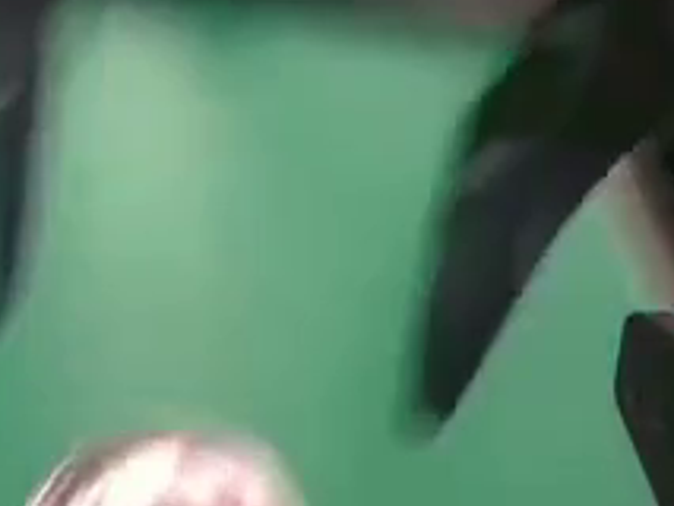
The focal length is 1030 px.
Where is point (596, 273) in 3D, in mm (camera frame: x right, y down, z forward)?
(94, 7, 406)

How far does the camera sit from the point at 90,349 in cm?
33.6

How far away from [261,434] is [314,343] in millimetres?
40

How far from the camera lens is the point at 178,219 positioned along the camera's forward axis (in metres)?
0.375

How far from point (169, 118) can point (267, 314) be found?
0.312 feet

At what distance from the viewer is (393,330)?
369 mm

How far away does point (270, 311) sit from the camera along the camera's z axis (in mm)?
361

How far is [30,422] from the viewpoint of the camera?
317mm

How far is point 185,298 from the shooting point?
1.170 ft

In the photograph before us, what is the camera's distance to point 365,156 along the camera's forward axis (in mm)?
413

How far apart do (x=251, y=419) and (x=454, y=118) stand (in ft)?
0.545

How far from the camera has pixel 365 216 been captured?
396 millimetres

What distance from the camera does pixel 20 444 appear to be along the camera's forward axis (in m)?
0.312

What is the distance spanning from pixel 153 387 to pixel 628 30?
0.196 metres

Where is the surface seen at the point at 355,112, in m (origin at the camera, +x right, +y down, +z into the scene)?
(0.006, -0.058, 0.426)

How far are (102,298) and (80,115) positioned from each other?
0.086 meters

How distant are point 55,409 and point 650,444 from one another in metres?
0.245

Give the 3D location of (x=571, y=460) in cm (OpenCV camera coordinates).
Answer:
(7.4, 6.7, 35.7)
